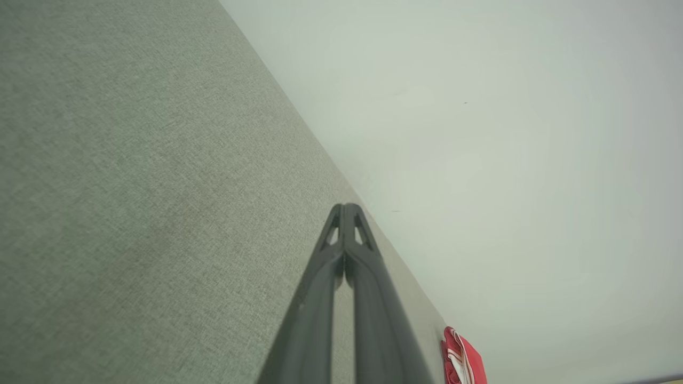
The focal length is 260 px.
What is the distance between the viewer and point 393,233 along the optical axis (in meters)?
0.699

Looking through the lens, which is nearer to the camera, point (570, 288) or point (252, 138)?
point (252, 138)

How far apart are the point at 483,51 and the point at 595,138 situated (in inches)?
11.39

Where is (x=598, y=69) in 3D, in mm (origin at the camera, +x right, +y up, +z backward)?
(439, 194, -418)

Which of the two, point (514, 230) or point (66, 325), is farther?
point (514, 230)

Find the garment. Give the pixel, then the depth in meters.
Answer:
[461, 357], 0.471 meters

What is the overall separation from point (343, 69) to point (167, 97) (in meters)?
0.367

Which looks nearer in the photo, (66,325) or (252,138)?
(66,325)

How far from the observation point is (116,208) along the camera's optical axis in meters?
0.138

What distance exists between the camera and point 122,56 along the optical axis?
17.2 cm

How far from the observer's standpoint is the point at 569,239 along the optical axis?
2.059 ft

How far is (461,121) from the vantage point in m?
0.512

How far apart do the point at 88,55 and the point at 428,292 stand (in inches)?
34.88

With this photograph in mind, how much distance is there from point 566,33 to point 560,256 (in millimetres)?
547

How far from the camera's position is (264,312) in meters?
0.186

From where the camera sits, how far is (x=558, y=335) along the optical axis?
2.705ft

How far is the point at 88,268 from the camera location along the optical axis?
0.397 feet

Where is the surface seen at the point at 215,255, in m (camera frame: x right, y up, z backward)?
(-0.082, -0.048, -0.172)
